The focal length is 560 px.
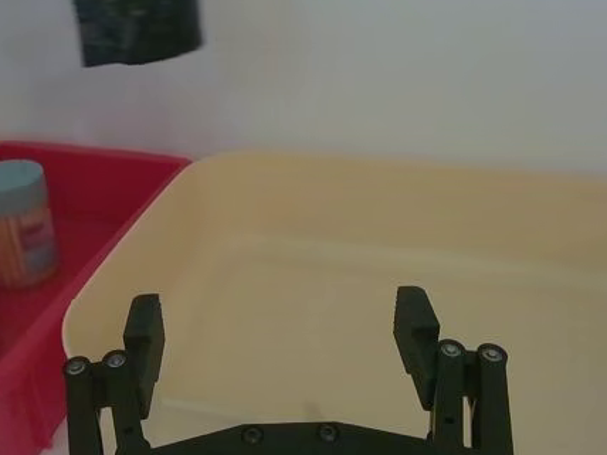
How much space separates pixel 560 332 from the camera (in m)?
0.379

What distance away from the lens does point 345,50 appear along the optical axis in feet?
1.283

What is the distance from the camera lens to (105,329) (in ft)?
0.937

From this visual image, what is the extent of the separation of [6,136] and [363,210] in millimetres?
316

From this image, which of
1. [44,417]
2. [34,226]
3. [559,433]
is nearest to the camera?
[44,417]

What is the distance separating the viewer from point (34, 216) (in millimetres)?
364

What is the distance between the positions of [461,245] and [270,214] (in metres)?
0.145

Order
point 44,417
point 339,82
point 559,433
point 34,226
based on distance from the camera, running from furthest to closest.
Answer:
point 339,82, point 34,226, point 559,433, point 44,417

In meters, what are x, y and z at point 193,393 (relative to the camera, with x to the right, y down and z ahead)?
(-0.062, 0.093, 0.319)

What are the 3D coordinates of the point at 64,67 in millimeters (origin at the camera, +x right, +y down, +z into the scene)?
(-193, -129, 428)

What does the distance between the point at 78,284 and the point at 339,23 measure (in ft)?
0.798

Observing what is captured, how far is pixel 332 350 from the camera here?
354 mm

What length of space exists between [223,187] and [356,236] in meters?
0.109

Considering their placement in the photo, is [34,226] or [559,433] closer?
[559,433]

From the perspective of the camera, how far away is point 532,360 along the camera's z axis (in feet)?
1.170

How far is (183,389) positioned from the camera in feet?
1.053

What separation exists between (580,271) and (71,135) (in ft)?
1.350

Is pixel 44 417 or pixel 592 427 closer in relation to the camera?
pixel 44 417

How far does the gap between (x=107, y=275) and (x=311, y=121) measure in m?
0.200

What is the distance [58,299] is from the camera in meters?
0.275

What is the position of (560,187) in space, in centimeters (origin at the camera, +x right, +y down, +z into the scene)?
(17.7, -2.8, 40.1)

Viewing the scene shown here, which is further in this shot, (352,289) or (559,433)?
(352,289)

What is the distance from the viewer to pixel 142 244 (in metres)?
0.329
